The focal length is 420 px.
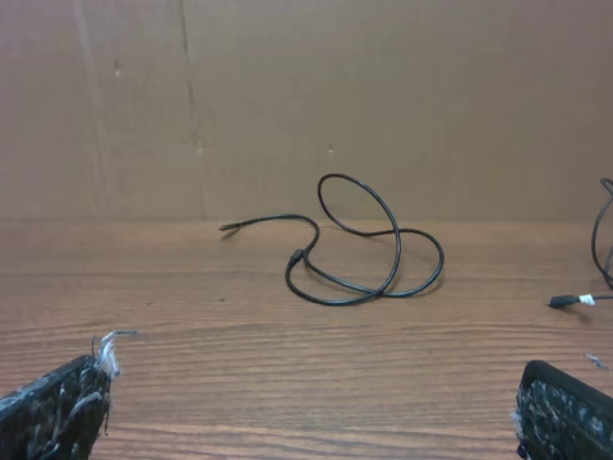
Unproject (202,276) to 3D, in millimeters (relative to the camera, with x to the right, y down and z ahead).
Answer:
(-122, 55, 495)

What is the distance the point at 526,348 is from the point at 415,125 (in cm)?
32.8

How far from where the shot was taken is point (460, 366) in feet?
1.14

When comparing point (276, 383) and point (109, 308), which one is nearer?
point (276, 383)

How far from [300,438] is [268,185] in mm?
398

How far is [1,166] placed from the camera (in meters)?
0.64

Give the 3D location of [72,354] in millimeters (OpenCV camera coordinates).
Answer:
(-210, 112, 378)

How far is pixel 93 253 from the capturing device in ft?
1.82

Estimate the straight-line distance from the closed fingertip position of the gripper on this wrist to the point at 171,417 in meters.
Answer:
0.26

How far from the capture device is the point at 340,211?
63.2cm

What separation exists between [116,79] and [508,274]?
0.57 meters

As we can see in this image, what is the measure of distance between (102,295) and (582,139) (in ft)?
2.12

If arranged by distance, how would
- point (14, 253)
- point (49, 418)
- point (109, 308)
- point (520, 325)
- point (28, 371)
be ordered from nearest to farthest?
point (49, 418)
point (28, 371)
point (520, 325)
point (109, 308)
point (14, 253)

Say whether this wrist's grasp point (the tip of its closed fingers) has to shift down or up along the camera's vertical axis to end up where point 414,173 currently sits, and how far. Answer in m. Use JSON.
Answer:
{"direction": "up", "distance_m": 0.117}

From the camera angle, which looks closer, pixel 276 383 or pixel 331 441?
pixel 331 441

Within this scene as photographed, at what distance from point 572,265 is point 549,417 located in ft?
1.61

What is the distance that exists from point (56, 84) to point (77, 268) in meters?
0.26

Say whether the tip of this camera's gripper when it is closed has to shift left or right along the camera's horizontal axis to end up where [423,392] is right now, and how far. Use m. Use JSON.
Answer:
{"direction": "right", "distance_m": 0.089}

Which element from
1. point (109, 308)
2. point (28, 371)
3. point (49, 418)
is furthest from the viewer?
point (109, 308)

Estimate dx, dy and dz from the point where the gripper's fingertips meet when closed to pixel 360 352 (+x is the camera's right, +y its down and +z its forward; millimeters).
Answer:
(46, 74, 273)

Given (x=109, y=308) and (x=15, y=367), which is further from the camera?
(x=109, y=308)

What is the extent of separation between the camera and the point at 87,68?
56.9 cm

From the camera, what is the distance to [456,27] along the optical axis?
51.5cm

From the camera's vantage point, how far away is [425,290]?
45.1 centimetres

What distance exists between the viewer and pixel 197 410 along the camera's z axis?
0.32 meters

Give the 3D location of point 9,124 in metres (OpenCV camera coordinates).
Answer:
(-0.429, -0.153, 0.608)

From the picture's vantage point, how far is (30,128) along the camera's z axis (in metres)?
0.61
